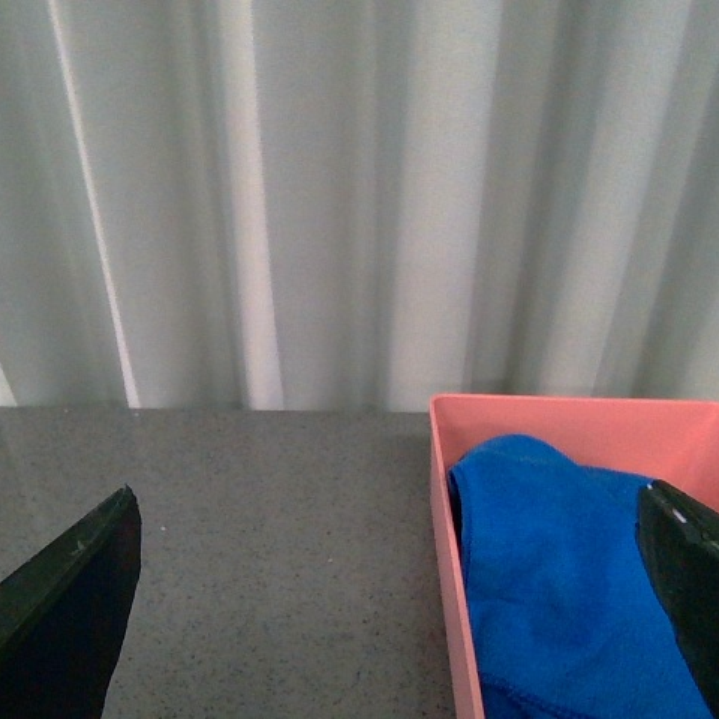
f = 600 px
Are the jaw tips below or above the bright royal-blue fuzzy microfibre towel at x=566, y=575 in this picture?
above
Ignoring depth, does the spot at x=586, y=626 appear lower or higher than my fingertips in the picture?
lower
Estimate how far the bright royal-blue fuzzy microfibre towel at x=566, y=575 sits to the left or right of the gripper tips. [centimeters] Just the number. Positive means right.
13.7
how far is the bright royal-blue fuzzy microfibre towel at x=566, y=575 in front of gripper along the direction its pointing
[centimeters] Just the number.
17.3
